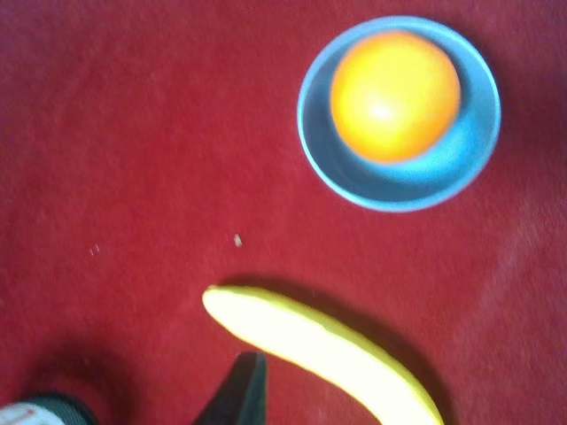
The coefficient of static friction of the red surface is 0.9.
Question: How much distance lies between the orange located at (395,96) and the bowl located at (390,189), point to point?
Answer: 6.4 cm

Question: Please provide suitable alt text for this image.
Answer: An orange in a blue bowl and a banana rest on a red surface.

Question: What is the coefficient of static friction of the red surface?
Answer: It is 0.9.

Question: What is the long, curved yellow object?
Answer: It is a banana.

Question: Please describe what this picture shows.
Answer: The picture shows a red surface viewed from above, with an orange in a blue bowl, a yellow banana, and a partly visible object in the lower left corner.

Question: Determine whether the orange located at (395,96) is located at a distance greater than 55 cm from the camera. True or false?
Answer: false

